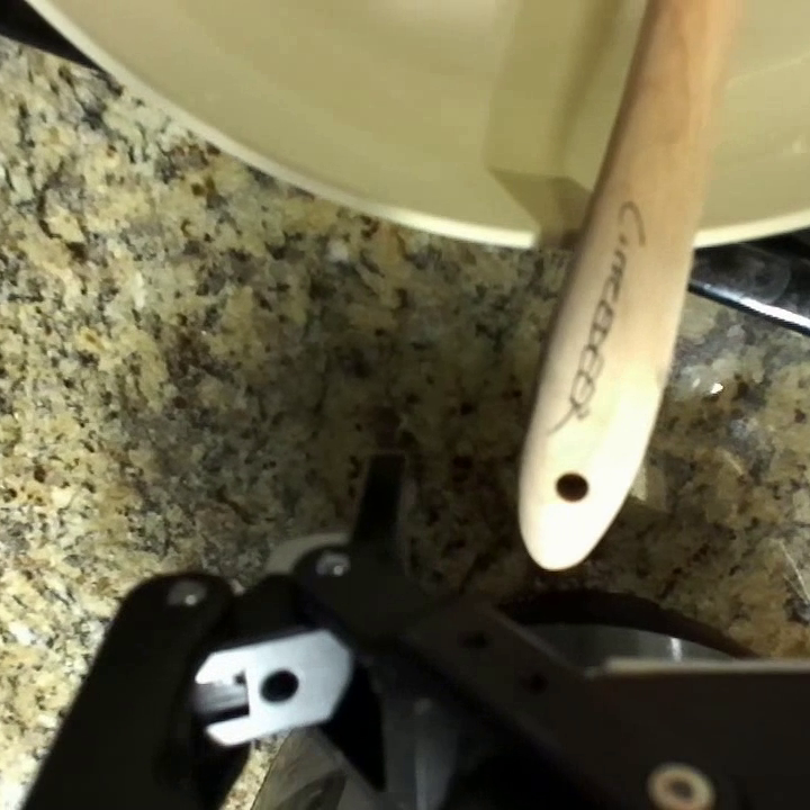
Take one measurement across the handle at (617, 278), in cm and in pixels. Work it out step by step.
Physical span ≈ 2.0 cm
Edges: (570, 269), (684, 293)
Apparent span = sqrt((684 - 570)^2 + (293 - 269)^2) = 116 px
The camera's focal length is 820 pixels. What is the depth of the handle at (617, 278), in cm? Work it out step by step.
Distance from the camera = focal length * physical span / apparent span = 820 * 2.0 / 116 = 14.1 cm
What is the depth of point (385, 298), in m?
0.29
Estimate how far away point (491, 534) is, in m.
0.33
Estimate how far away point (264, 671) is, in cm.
11.3
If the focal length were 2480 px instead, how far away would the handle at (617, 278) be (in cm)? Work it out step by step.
Distance from the camera = focal length * physical span / apparent span = 2480 * 2.0 / 116 = 42.8 cm
